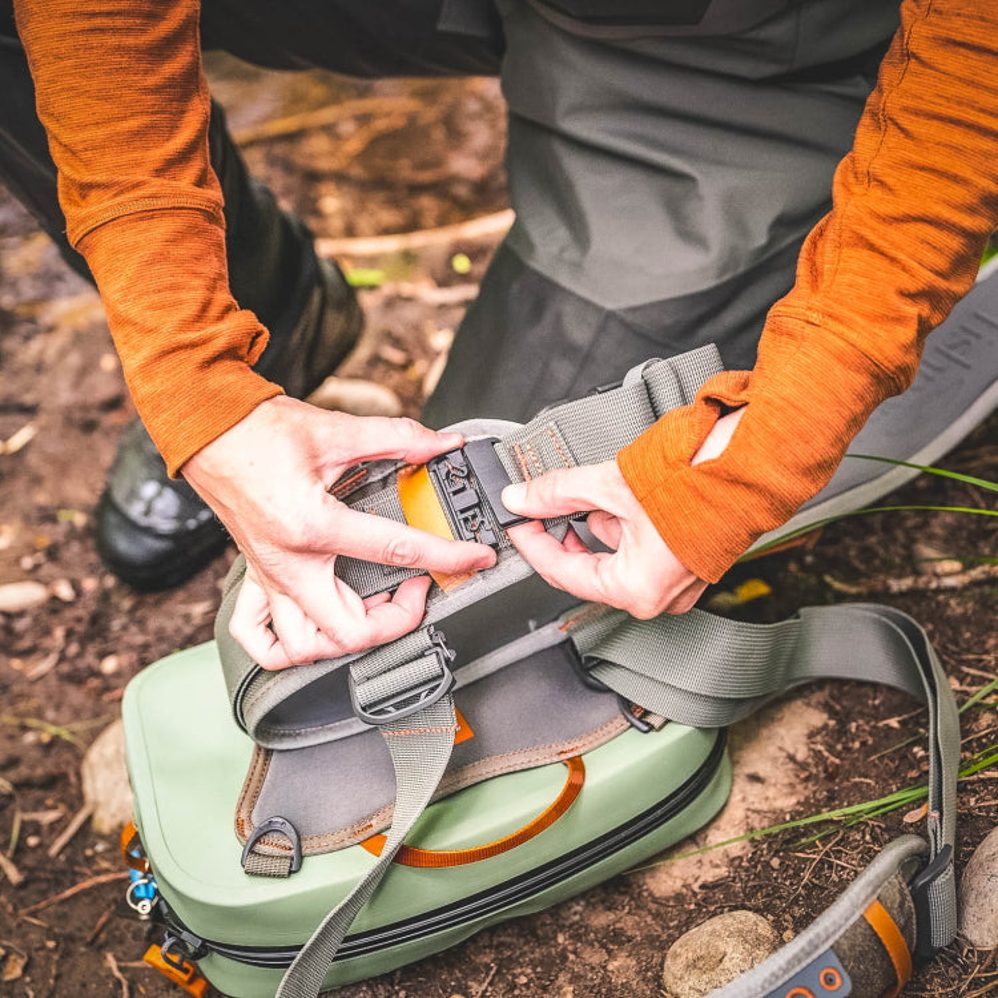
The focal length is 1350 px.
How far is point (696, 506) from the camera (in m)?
0.67
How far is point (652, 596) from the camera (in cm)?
69.1
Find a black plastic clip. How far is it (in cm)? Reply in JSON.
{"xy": [473, 490], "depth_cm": 74.5}
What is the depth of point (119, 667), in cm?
103.7
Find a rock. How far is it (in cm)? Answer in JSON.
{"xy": [107, 780], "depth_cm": 96.2}
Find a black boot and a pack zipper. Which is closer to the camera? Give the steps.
Black boot: at (169, 507), depth ≈ 102.7 cm
Pack zipper: at (477, 900), depth ≈ 78.2 cm
Compare the depths: 78.2 < 102.7
Answer: pack zipper
